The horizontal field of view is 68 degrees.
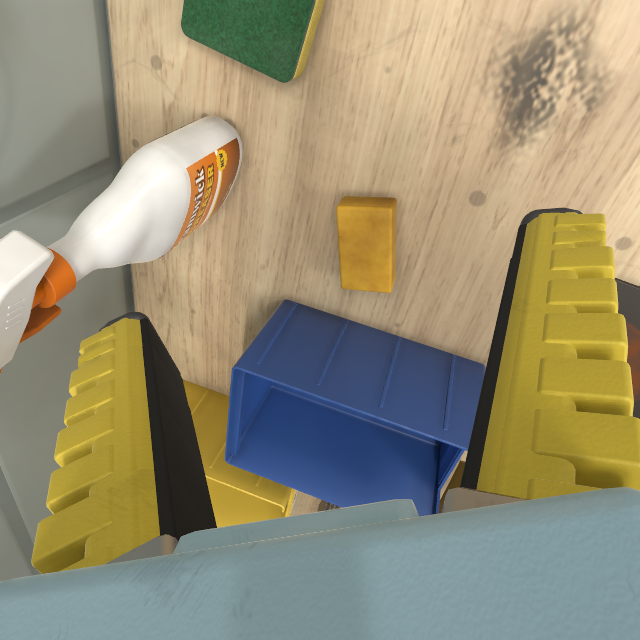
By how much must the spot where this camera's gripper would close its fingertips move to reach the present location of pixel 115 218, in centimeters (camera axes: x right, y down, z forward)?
(-14.2, -6.4, 17.7)

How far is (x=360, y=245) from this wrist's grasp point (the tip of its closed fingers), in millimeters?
292

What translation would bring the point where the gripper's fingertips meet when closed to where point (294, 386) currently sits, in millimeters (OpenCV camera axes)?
(-26, 63, 273)

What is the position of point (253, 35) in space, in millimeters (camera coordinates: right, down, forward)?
(-49, -210, 347)

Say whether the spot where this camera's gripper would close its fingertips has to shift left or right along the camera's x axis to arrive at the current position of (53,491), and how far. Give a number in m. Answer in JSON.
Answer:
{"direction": "left", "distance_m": 0.051}

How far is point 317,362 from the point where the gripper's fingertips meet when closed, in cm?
30.7

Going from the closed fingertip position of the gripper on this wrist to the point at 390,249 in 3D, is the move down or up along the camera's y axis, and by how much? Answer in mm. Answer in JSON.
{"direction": "up", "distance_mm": 58}

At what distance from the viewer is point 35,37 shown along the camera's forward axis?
1.142 feet

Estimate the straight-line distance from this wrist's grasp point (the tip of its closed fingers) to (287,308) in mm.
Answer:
364

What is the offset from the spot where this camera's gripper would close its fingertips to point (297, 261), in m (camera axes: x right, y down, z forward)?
(-0.027, -0.056, 0.347)

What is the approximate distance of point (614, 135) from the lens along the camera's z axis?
1.128 feet

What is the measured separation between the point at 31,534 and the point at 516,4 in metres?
0.70

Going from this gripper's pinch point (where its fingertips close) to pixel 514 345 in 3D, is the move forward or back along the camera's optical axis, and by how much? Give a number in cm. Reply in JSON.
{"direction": "back", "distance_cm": 5.7}

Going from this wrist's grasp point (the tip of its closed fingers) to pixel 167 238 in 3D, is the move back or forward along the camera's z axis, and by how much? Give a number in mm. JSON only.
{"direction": "forward", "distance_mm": 234}

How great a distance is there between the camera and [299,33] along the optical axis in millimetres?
338

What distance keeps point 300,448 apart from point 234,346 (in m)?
0.15

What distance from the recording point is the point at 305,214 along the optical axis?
17.87 inches

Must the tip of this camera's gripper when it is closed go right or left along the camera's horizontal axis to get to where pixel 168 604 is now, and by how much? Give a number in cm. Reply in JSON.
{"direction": "left", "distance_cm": 1.9}

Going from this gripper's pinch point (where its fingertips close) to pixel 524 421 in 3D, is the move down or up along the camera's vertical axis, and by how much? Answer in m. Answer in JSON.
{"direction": "down", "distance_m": 0.019}

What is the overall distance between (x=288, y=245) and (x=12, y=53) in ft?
0.86
